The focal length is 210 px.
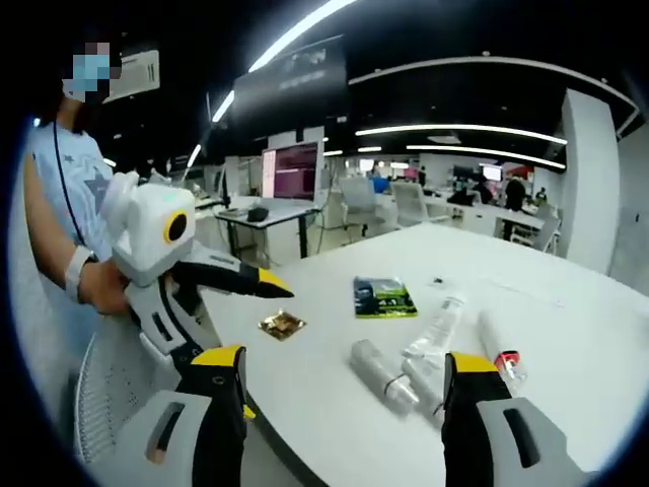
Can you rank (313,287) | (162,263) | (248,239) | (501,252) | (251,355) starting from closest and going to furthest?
(162,263)
(251,355)
(313,287)
(501,252)
(248,239)

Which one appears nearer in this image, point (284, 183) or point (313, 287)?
point (313, 287)

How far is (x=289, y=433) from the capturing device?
164 millimetres

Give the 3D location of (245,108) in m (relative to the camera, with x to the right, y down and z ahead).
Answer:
(-0.397, -0.631, 0.709)

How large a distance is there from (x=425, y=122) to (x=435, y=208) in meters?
3.033

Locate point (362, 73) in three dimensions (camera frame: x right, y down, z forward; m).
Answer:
(0.381, -2.775, 2.424)

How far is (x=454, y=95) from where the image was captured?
255.1cm

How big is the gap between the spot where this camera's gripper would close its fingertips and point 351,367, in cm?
16.5

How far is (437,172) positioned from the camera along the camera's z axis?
15.086ft

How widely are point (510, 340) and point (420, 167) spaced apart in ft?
17.689

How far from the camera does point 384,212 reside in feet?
8.757

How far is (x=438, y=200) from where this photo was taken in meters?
2.546

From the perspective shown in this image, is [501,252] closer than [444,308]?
No

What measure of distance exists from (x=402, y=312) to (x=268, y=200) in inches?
27.41

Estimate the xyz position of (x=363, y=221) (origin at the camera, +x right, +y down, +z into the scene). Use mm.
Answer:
(333, -415, 2735)

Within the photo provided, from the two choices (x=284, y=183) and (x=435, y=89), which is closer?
(x=284, y=183)

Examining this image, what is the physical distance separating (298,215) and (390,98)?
399.9cm

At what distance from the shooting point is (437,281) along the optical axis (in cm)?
48.7

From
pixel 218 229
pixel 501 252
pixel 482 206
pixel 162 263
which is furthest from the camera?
pixel 482 206

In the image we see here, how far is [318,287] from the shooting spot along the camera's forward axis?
1.553 ft

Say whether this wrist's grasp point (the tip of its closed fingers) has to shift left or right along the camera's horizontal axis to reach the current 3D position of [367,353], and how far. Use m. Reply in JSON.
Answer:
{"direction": "right", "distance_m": 0.027}

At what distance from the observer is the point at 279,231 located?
2.049m

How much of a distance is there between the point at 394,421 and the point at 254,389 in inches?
6.83

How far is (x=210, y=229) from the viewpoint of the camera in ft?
4.968

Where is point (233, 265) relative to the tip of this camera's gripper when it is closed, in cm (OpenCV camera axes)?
(-11.7, -4.4, 7.2)

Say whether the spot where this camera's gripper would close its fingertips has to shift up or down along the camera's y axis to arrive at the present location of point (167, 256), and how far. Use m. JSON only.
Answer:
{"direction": "up", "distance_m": 0.054}

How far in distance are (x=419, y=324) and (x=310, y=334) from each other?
0.186 metres
